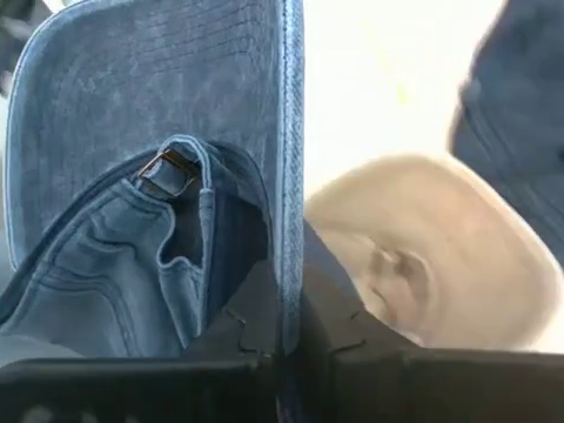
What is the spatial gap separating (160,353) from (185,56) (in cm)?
12.7

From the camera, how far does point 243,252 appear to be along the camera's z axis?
0.432 ft

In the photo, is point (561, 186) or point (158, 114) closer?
point (158, 114)

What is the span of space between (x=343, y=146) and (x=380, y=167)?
0.048 metres

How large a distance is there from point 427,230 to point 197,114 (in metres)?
0.185

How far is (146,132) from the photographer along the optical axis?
6.58 inches

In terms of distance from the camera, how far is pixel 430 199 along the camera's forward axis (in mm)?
273

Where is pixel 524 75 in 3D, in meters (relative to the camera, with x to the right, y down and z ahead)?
(0.146, -0.082, 0.245)

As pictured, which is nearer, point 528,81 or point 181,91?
point 181,91

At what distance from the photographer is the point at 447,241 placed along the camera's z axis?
0.870ft

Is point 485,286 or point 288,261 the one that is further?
point 485,286

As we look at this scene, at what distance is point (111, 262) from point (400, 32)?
28.6 centimetres

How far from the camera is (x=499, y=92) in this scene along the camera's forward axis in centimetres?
25.9

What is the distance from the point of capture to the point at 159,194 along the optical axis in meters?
0.156

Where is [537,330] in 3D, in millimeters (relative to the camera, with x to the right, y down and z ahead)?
(133, 63, 212)

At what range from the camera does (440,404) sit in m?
0.038

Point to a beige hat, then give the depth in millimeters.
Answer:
(423, 254), 270 millimeters

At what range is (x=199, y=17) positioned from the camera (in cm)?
15.0
